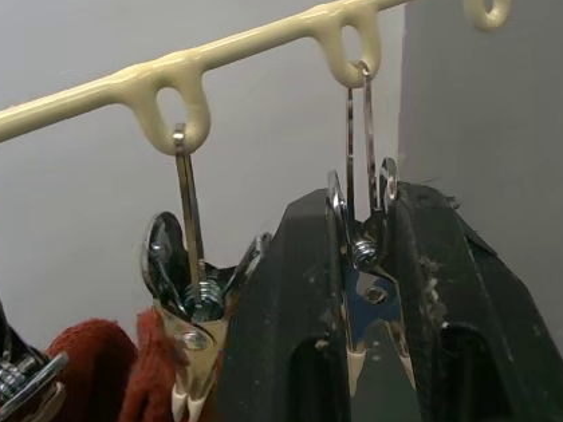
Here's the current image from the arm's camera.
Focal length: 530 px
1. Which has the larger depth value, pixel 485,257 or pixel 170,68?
pixel 170,68
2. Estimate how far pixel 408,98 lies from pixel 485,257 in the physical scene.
64.8 cm
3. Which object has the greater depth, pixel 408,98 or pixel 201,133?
pixel 408,98
